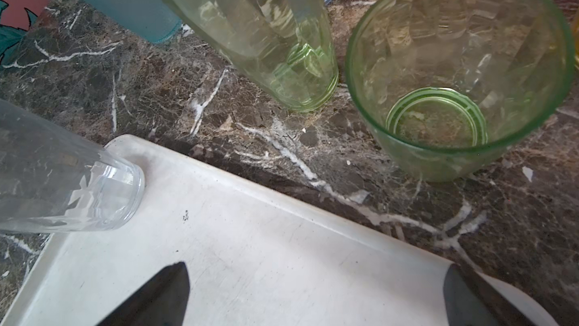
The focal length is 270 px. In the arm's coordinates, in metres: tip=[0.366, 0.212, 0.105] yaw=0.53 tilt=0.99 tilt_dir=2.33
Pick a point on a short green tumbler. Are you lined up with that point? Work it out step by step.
Short green tumbler: at (460, 53)
Spot straight below the gripper: (360, 278)
Gap right in the image ≈ 0.076 m
Gap up in the image ≈ 0.110 m
Image right, in the arm's axes = (cos(yaw), sin(yaw)) = (cos(0.53), sin(0.53)) = (0.863, 0.506)
Image up, in the arm's axes = (-sin(yaw), cos(yaw)) = (-0.506, 0.863)
Move = gap right * image right + gap up * image up = 0.076 * (0.863, 0.506) + 0.110 * (-0.506, 0.863) = (0.010, 0.133) m
Goal = tip + move = (0.366, 0.212) + (0.010, 0.133) = (0.376, 0.345) m
Length of the move = sqrt(0.010^2 + 0.133^2) = 0.133 m
Lined up (within 0.02 m)? 0.133 >= 0.02, so no
